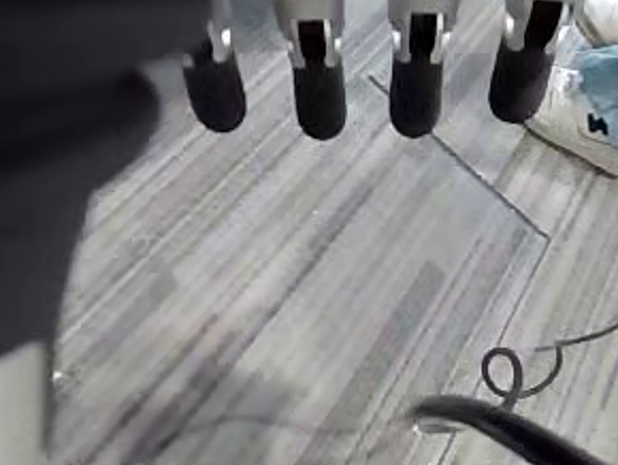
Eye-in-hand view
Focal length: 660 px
Query: Which of the point at (241, 261) and the point at (18, 26) is the camera farther from?
Result: point at (241, 261)
Query: What distance separates the point at (333, 446) from the point at (241, 261)? [cm] Just the number.
Result: 18.2
Query: what is distance between the point at (18, 26) and the point at (591, 346)
[cm] Just the number.
Result: 73.9
Query: What's the camera depth reading for the point at (352, 175)? [cm] Just the number.
Result: 69.8
Query: Distance, the point at (312, 28) to the point at (352, 175)? [cm] Just the number.
Result: 53.0
Query: distance camera the point at (591, 346)
[cm] Just the number.
Result: 70.4
